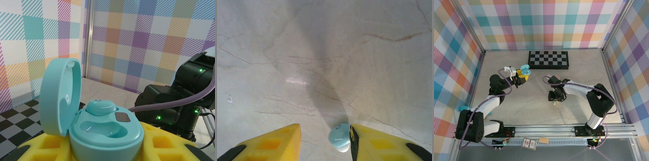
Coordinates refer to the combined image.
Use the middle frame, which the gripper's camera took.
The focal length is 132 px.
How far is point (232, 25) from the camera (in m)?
0.10
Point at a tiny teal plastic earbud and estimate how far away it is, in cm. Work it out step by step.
Location: (340, 137)
Edge pixels: (339, 124), (339, 151)
Size in the image = 151 - 124 = 27 px
Real size ≈ 2.0 cm
Distance from the camera = focal length · real size / size in the image = 132 · 2.0 / 27 = 9.8 cm
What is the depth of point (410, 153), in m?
0.06
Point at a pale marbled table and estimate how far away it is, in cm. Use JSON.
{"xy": [318, 50], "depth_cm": 8.9}
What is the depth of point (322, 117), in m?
0.11
